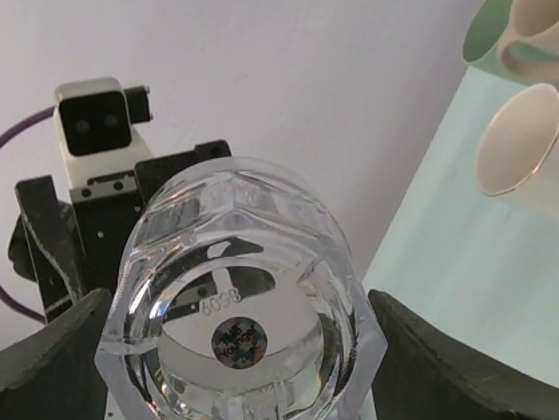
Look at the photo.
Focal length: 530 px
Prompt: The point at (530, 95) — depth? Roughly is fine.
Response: Roughly 38 cm from the viewpoint.

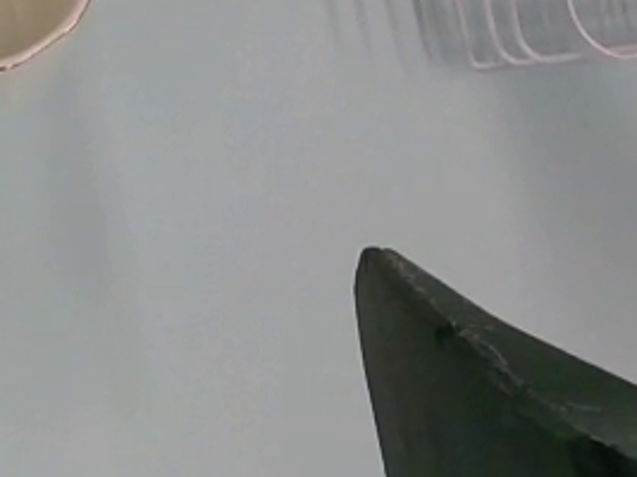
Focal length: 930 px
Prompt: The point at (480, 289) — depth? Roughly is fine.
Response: Roughly 45 cm from the viewpoint.

